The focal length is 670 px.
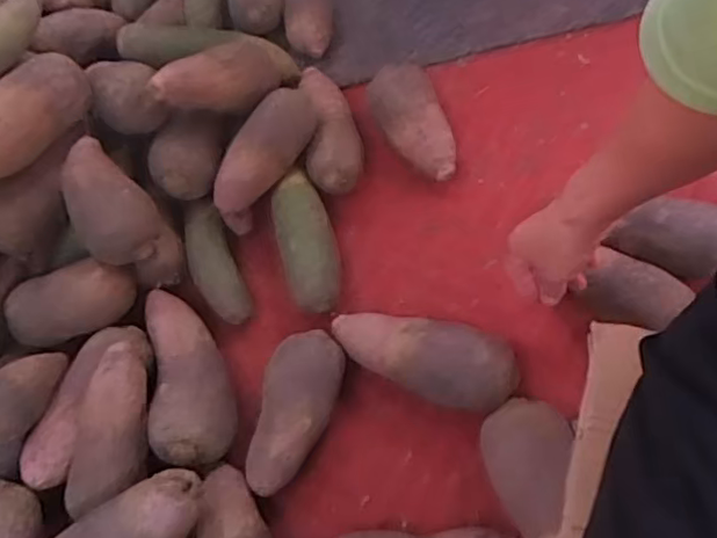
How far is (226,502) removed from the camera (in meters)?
0.587

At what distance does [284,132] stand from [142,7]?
338mm

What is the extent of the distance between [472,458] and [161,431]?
29.1cm

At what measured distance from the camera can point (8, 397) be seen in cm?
58.6

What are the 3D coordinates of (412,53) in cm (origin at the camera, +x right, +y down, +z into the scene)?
(6.8, -27.0, 83.4)

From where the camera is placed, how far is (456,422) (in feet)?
2.142

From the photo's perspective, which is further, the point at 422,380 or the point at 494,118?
the point at 494,118

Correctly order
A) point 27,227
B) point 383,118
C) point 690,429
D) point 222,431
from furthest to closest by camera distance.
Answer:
point 383,118 → point 27,227 → point 222,431 → point 690,429

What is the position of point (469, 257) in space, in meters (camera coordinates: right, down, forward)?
(0.119, -0.012, 0.713)

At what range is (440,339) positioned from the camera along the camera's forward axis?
61.0 cm

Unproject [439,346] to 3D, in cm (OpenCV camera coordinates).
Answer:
(7.3, 7.0, 60.6)

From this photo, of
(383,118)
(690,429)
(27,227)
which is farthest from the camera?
(383,118)

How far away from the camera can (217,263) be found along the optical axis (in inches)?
27.78

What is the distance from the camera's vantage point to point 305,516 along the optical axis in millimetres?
620

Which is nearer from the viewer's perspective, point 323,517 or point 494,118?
point 323,517

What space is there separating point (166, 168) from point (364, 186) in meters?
0.219

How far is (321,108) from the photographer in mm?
744

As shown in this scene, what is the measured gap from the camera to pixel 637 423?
12.07 inches

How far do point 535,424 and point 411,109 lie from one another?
1.195 ft

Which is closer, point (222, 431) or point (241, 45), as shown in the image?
point (222, 431)

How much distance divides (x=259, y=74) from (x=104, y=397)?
1.181ft

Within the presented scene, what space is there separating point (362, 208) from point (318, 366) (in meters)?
0.220

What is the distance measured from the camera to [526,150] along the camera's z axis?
0.780 meters
